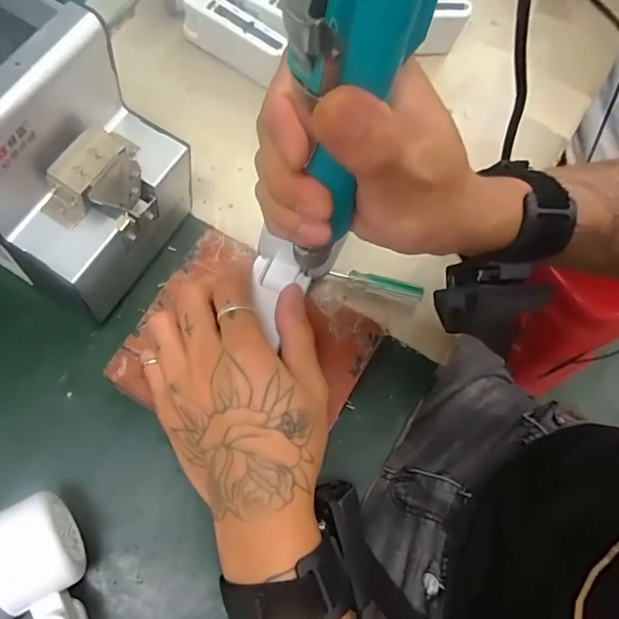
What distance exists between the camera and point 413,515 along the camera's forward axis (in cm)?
46.5

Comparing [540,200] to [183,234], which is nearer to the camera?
[540,200]

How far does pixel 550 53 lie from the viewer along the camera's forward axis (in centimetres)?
52.3

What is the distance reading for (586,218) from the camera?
0.306 m

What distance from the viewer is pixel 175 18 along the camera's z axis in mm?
465

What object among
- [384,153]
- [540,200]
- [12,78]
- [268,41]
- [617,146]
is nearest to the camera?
[384,153]

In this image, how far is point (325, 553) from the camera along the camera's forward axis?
25.1 centimetres

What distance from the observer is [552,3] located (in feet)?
1.770

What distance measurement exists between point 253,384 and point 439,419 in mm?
332

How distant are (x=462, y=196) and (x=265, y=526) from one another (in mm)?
190

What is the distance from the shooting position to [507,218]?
282 mm

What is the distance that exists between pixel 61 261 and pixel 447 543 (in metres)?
0.399

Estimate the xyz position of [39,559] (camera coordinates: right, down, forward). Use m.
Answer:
(-0.152, 0.141, 0.239)

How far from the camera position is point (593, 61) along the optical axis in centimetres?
53.1

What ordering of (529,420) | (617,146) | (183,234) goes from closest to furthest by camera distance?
(183,234) → (529,420) → (617,146)

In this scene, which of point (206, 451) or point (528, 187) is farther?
point (528, 187)

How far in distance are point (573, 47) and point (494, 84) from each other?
0.330ft

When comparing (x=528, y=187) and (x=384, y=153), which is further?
(x=528, y=187)

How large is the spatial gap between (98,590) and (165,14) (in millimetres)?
495

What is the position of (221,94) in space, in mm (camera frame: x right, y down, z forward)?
(-84, -191, 447)

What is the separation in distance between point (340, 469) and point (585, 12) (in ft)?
1.649

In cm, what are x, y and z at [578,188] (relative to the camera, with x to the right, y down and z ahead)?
(14.3, -6.4, 30.7)

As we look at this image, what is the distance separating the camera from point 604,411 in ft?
3.944
